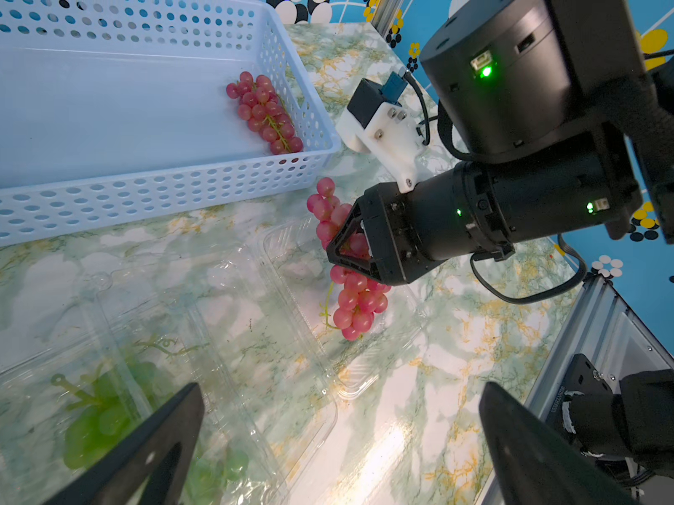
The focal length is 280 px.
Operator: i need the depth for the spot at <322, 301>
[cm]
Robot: 33.7 centimeters
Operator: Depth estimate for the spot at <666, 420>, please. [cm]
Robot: 29.7 centimeters
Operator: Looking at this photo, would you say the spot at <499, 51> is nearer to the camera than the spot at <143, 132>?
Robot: Yes
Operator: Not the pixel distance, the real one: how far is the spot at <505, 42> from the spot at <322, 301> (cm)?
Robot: 27.9 centimeters
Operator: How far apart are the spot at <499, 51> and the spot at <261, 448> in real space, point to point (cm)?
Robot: 31.2 centimeters
